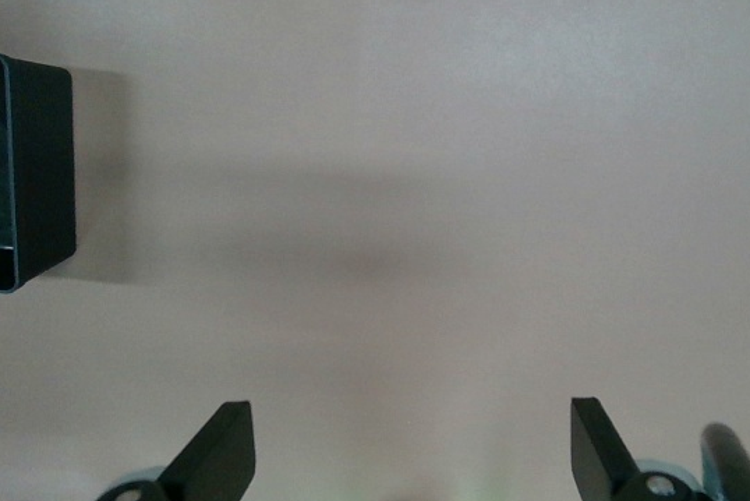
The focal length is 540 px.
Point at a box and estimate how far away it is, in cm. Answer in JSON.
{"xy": [34, 175], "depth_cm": 55.8}
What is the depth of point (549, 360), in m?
0.677
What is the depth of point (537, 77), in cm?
60.8
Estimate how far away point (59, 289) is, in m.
0.670
